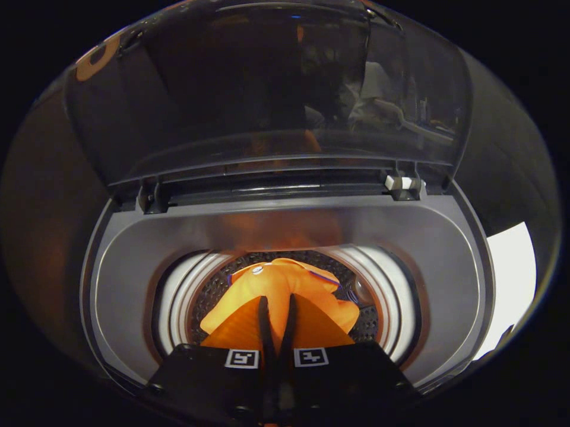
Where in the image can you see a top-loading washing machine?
(142, 261)

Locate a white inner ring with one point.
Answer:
(397, 296)

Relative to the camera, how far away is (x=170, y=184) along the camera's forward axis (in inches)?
6.95

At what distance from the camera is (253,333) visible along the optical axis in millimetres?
83

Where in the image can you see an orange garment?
(281, 287)

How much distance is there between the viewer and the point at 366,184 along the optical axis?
0.18 metres

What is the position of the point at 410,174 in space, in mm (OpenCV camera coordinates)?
(142, -51, 177)

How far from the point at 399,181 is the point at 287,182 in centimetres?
11.7

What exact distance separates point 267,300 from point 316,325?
0.04 m

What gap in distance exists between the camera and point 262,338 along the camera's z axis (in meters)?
0.08

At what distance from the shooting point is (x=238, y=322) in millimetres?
92

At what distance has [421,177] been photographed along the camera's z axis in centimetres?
18.1

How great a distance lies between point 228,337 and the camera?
0.08 metres

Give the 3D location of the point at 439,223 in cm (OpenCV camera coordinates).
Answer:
(17.6, 1.2, 16.3)

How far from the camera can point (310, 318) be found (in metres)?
0.10
